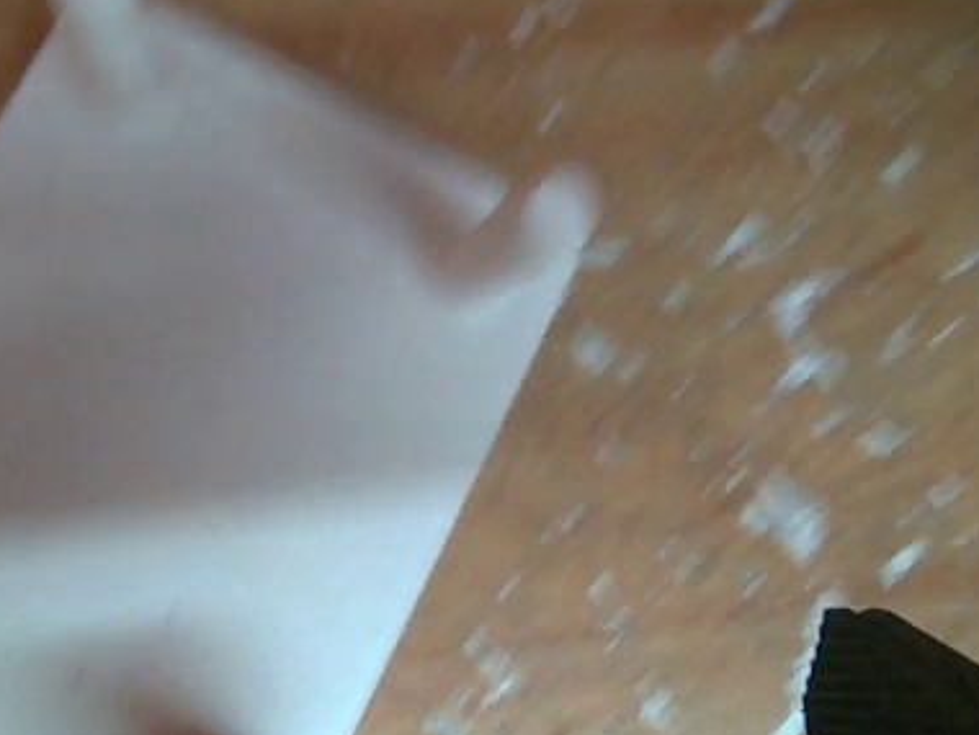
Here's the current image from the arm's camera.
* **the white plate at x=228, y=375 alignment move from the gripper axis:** Left 1.2 inches, down 1.1 inches
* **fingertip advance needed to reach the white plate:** 4.2 inches
